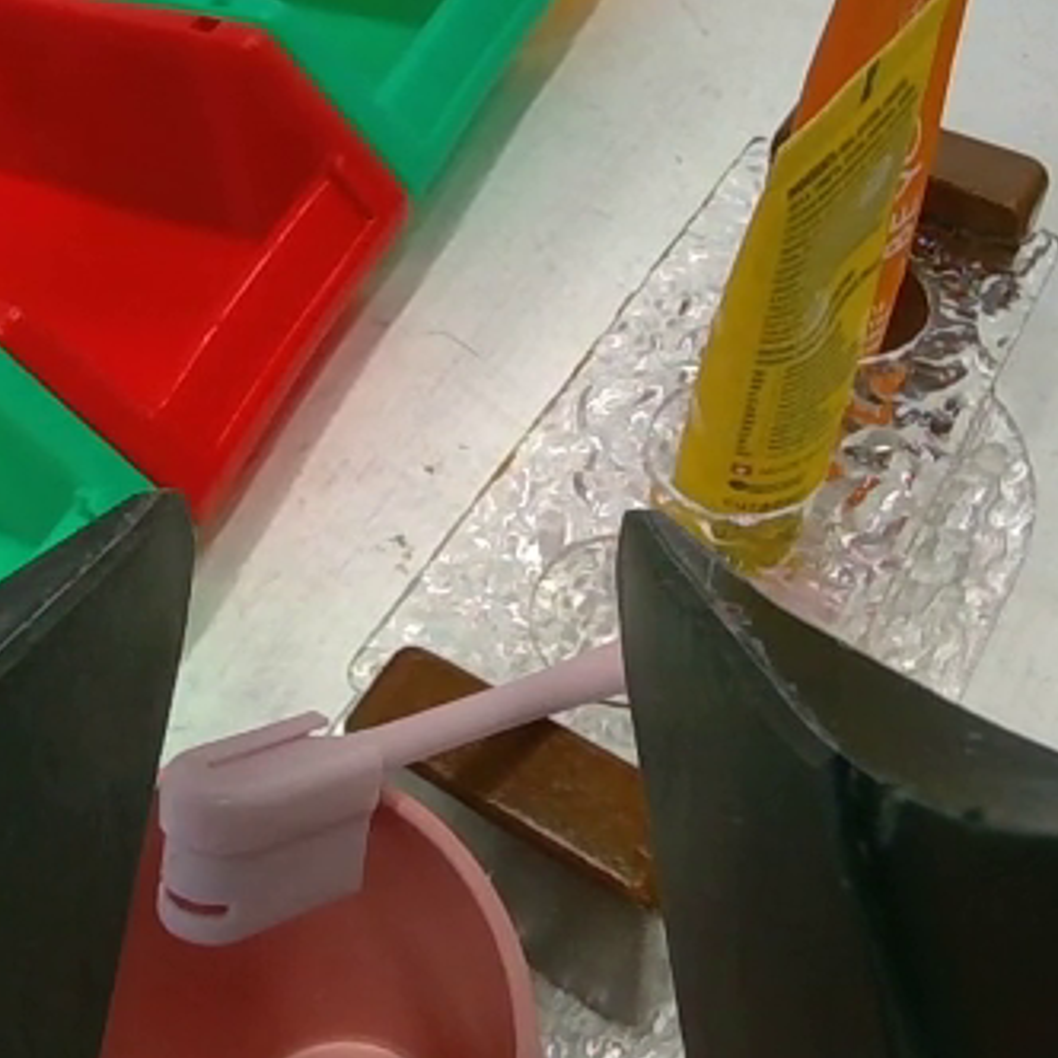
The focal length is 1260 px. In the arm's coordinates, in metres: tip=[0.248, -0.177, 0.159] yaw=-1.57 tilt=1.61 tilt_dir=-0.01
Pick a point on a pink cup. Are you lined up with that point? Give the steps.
Pink cup: pixel (278, 1011)
Going straight down, the gripper lands at: (436, 712)
Offset right in the picture ≈ -0.036 m
Offset up in the picture ≈ -0.022 m
Picture right, in the arm's axes = (cos(yaw), sin(yaw)) = (cos(-1.57), sin(-1.57)) = (0.001, -1.000)
Picture up, in the arm's axes = (-sin(yaw), cos(yaw)) = (1.000, 0.001)
Move = offset right · picture right + offset up · picture up = -0.036 · (0.001, -1.000) + (-0.022) · (1.000, 0.001) = (-0.022, 0.036) m
New position = tip + move = (0.248, -0.177) + (-0.022, 0.036) = (0.226, -0.141) m
Distance to move = √((-0.022)² + 0.036²) = 0.042 m
Lined up (within 0.02 m)? 0.042 ≥ 0.02, so no
